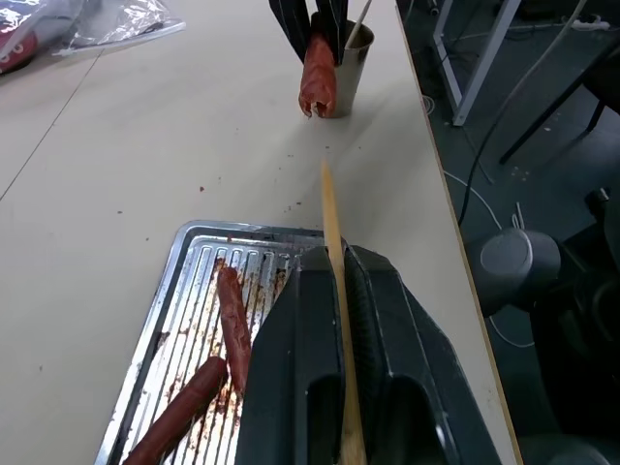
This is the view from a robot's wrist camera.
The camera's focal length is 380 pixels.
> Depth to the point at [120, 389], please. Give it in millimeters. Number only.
237
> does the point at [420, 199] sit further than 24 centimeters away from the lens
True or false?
True
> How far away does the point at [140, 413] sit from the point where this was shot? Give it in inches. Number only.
9.0
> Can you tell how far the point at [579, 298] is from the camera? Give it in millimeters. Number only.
376
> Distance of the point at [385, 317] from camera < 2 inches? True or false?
False
